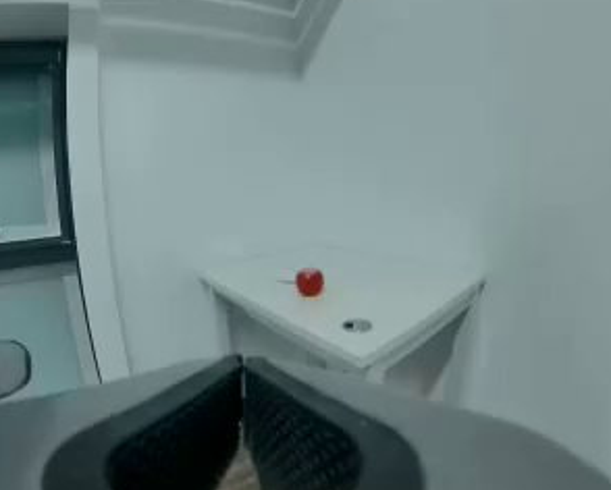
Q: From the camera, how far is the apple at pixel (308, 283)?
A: around 34.6 inches
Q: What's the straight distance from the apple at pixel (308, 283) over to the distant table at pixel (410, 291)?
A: around 11.4 inches
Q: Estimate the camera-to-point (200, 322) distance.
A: around 47.4 inches
